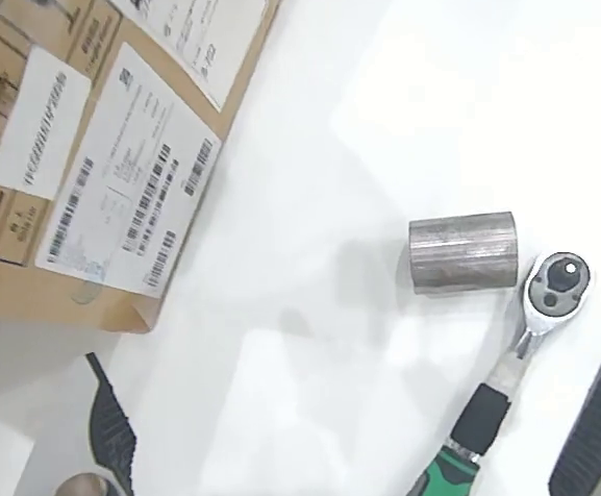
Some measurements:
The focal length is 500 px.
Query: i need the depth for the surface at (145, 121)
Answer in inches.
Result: 9.8in
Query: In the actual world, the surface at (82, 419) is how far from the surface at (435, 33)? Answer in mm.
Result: 275mm
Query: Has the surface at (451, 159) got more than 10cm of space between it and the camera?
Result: yes
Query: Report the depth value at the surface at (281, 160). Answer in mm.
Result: 307mm
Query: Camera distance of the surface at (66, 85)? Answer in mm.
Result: 205mm
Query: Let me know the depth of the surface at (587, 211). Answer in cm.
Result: 25.0cm
